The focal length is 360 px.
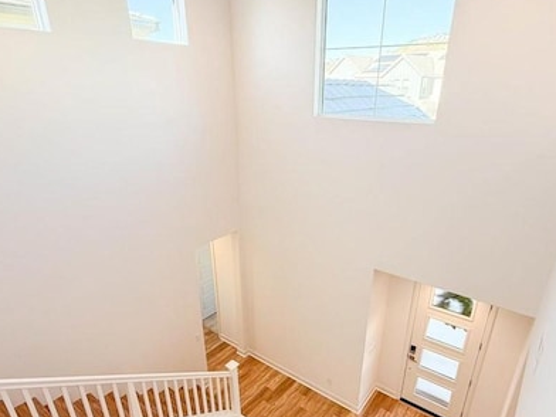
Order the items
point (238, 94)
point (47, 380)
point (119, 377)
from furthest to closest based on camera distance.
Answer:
1. point (238, 94)
2. point (119, 377)
3. point (47, 380)

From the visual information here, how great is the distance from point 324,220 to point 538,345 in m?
2.48

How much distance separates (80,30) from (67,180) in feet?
4.11

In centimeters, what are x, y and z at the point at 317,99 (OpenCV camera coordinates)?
(44, -113, 400)

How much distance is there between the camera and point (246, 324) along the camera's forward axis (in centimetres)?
568

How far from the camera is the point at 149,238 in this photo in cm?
407

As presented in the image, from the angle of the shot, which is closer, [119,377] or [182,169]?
[119,377]

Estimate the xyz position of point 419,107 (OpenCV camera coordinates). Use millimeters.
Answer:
(1322, -914, 3388)

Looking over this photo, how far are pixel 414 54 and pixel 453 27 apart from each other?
0.39 m

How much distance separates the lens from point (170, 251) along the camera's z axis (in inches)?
169

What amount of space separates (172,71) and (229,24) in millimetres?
1004

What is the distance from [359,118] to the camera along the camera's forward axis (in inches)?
146

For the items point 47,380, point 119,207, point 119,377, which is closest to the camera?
point 47,380

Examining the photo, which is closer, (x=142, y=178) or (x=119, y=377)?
(x=119, y=377)

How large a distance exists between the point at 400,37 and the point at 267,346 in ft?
14.6

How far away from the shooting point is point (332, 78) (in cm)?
394

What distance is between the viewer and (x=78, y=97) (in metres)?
3.35

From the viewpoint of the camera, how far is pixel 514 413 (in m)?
2.84

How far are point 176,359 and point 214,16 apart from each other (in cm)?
417

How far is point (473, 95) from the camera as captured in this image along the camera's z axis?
3.02m

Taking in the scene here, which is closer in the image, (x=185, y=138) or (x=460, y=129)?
(x=460, y=129)

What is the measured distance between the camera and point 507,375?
3.83m

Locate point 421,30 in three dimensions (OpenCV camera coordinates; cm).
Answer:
(128, -153, 329)
